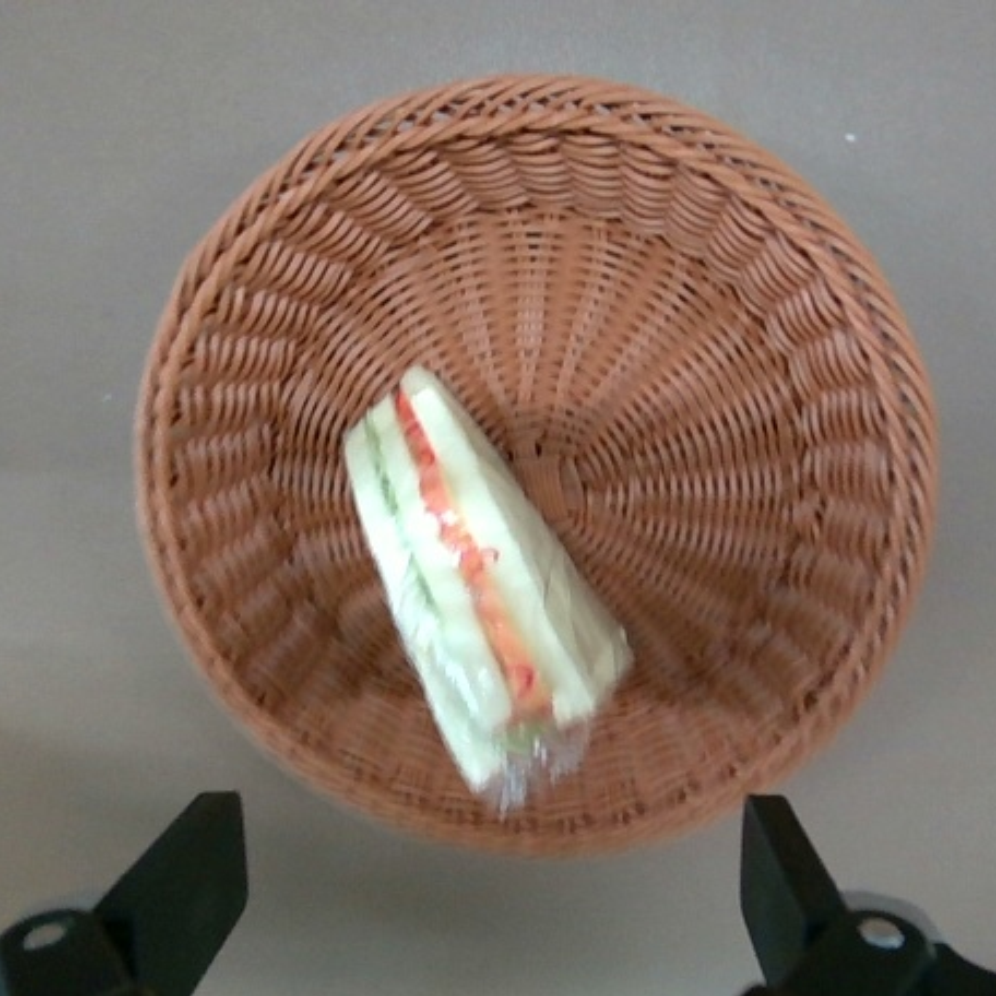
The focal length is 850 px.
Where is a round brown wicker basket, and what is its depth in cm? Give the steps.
Pixel: (778, 396)
Opposite edges: (256, 185), (817, 746)
Apparent size = √((817 - 256)² + (746 - 185)²) = 793 px
Real size ≈ 29.0 cm
Depth = focal length · real size / apparent size = 850 · 29.0 / 793 = 31.1 cm
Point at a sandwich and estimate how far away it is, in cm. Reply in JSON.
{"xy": [479, 590], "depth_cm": 27.8}
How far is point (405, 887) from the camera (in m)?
0.425
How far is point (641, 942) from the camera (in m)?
0.431
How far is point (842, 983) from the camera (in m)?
0.094
